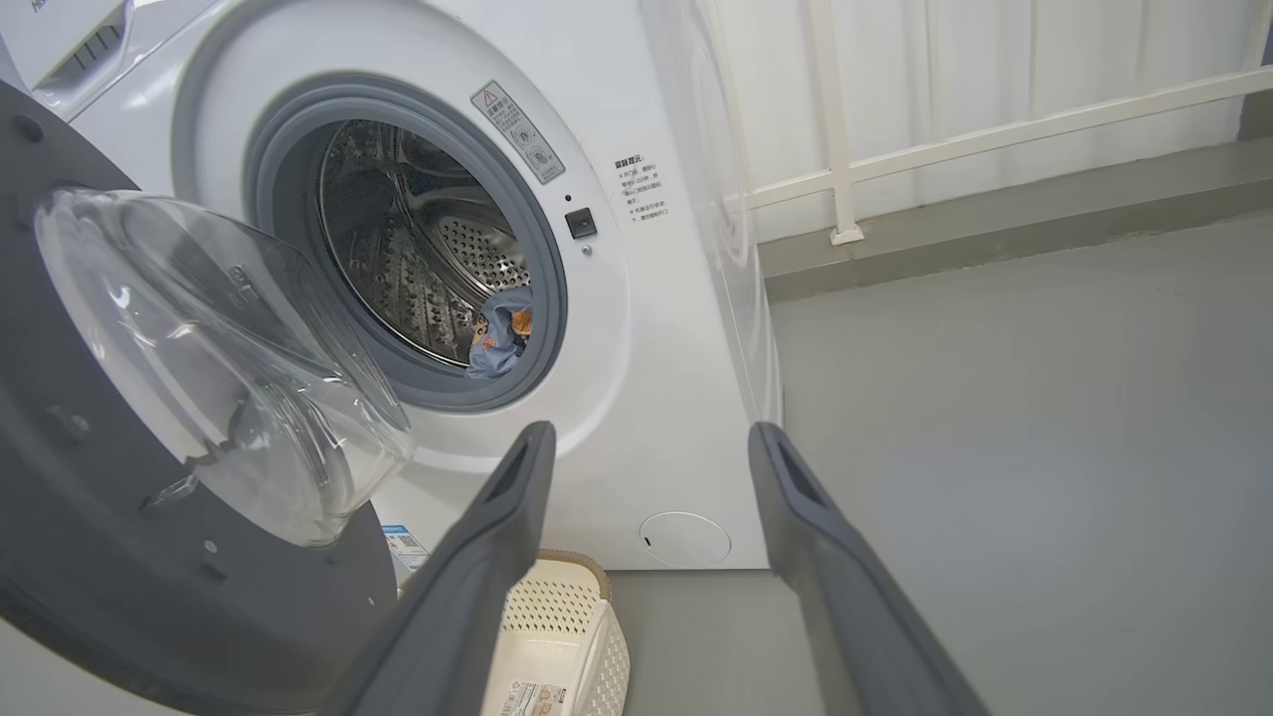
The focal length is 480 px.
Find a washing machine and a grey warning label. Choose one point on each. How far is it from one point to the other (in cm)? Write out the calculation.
Washing machine: pixel (685, 328), depth ≈ 38.6 cm
Grey warning label: pixel (516, 128), depth ≈ 35.0 cm
Gap in the image plane ≈ 19.2 cm
Depth gap = 38.6 - 35.0 = 3.6 cm
Distance = sqrt(gap in the image plane^2 + depth gap^2) = sqrt(19.2^2 + 3.6^2) = 19.5 cm
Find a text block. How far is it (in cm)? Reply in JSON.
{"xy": [637, 186], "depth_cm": 33.9}
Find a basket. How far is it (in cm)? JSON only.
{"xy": [567, 616], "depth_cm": 52.8}
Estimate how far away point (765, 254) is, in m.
1.05
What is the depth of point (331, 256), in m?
0.50
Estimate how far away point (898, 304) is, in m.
0.93
